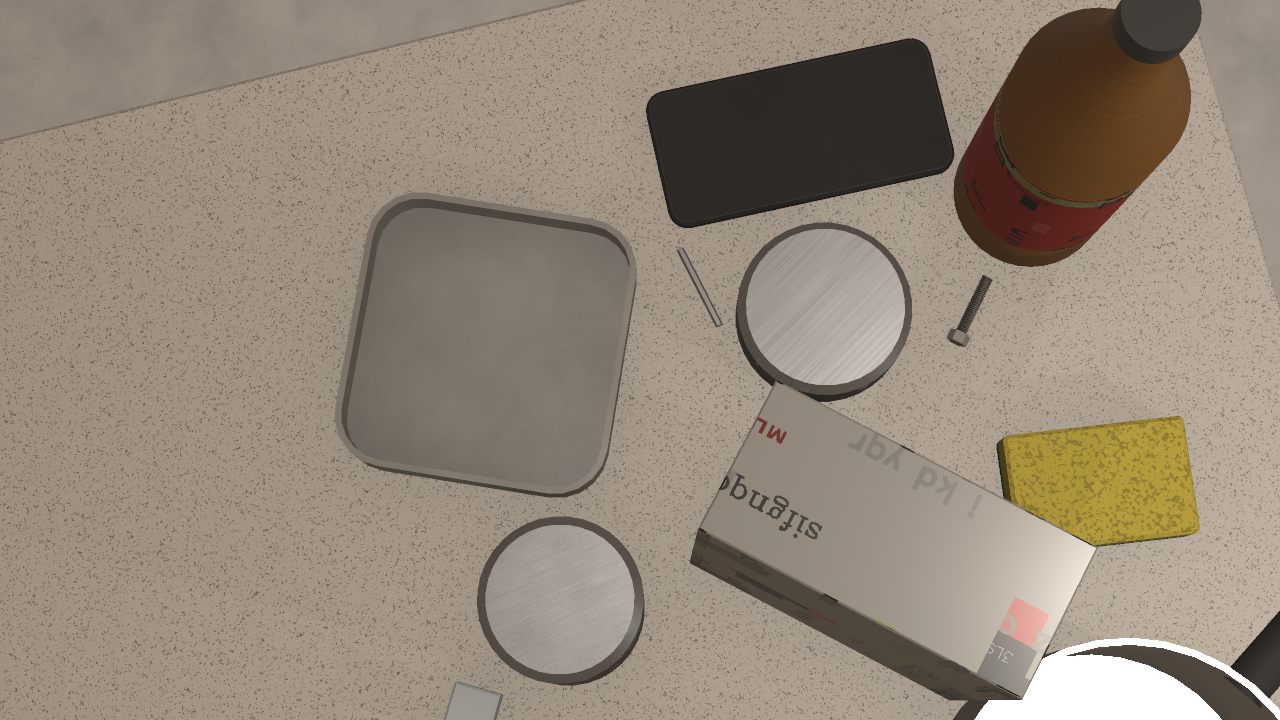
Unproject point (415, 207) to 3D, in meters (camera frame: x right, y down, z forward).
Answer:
(-0.113, -0.077, 1.135)

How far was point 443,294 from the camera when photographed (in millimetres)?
1129

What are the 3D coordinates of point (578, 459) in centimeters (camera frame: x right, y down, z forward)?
(-3.0, 4.9, 111.6)

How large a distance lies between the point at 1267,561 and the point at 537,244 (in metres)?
0.39

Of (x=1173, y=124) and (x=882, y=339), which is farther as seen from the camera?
(x=882, y=339)

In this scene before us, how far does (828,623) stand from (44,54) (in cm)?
108.4

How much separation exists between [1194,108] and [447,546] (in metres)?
0.44

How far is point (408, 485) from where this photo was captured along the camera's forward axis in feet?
3.67

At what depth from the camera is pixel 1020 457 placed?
3.585 feet

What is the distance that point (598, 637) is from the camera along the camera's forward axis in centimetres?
99.7

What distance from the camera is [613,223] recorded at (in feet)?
3.73

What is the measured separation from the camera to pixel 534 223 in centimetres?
113.3

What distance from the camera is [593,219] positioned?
1114mm

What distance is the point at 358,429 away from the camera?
3.672ft

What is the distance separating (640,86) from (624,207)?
63 millimetres

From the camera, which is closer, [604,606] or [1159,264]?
[604,606]

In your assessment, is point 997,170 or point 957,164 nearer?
point 997,170
